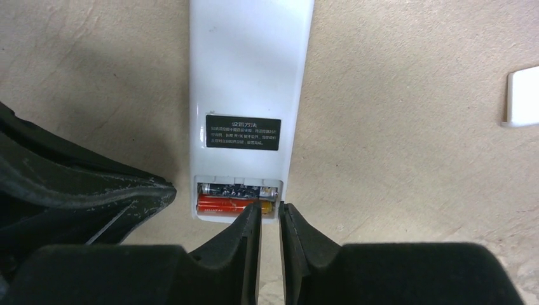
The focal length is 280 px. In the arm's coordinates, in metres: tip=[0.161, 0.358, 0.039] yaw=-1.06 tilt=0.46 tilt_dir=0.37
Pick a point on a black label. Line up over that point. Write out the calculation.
Black label: at (232, 131)
Spot straight below the gripper: (270, 197)
Error right in the picture ≈ -0.018 m
Error up in the picture ≈ 0.039 m
Picture right, in the arm's axes = (cos(yaw), sin(yaw)) = (cos(-1.06), sin(-1.06)) = (0.489, -0.872)
Picture up, in the arm's axes = (-sin(yaw), cos(yaw)) = (0.872, 0.489)
Move = error right × picture right + error up × picture up = -0.018 × (0.489, -0.872) + 0.039 × (0.872, 0.489) = (0.025, 0.035) m
Target = tip + move = (0.161, 0.358) + (0.025, 0.035) = (0.186, 0.393) m
Length of the move = √(0.025² + 0.035²) = 0.043 m
Lined up to begin with (within 0.02 m)? 0.043 ≥ 0.02, so no
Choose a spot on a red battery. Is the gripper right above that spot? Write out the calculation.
Red battery: at (212, 203)
Spot straight below the gripper: (270, 197)
Error right in the picture ≈ -0.033 m
Error up in the picture ≈ -0.006 m
Picture right, in the arm's axes = (cos(yaw), sin(yaw)) = (cos(-1.06), sin(-1.06)) = (0.489, -0.872)
Picture up, in the arm's axes = (-sin(yaw), cos(yaw)) = (0.872, 0.489)
Move = error right × picture right + error up × picture up = -0.033 × (0.489, -0.872) + (-0.006) × (0.872, 0.489) = (-0.021, 0.026) m
Target = tip + move = (0.161, 0.358) + (-0.021, 0.026) = (0.140, 0.384) m
Length of the move = √((-0.021)² + 0.026²) = 0.033 m
Lined up (within 0.02 m)? 0.033 ≥ 0.02, so no
